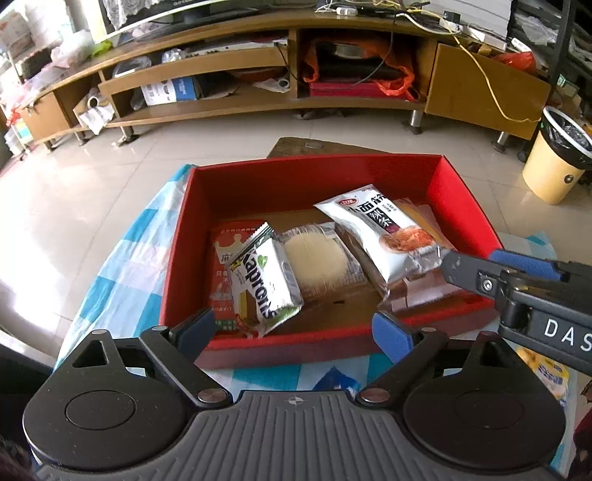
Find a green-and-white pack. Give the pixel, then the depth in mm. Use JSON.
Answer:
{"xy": [266, 281], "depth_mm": 206}

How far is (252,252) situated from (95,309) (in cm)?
20.0

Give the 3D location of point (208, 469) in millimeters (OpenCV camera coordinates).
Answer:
(-15, 39, 36)

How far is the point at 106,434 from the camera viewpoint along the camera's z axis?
38 millimetres

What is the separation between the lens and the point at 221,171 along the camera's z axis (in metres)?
0.268

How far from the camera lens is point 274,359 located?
0.193 m

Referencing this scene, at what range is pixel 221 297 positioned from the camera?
0.787 ft

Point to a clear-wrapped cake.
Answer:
(318,259)

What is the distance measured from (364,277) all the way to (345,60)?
0.768m

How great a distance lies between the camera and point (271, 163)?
26.7 centimetres

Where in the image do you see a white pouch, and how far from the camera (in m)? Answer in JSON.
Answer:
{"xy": [385, 237], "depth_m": 0.216}

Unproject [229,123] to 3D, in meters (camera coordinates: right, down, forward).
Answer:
(-0.241, -0.462, 0.919)

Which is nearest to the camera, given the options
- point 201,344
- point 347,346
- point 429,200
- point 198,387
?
point 198,387

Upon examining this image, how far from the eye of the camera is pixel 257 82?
85.1cm

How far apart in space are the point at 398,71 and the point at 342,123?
0.277 metres

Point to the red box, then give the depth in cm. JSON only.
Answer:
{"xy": [318, 178], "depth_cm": 28.5}

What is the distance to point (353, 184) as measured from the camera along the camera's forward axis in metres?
0.293

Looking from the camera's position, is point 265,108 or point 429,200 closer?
point 429,200

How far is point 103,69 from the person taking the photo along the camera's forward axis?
64.7 cm

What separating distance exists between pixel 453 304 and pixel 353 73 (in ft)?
2.480

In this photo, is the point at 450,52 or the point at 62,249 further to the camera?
the point at 62,249
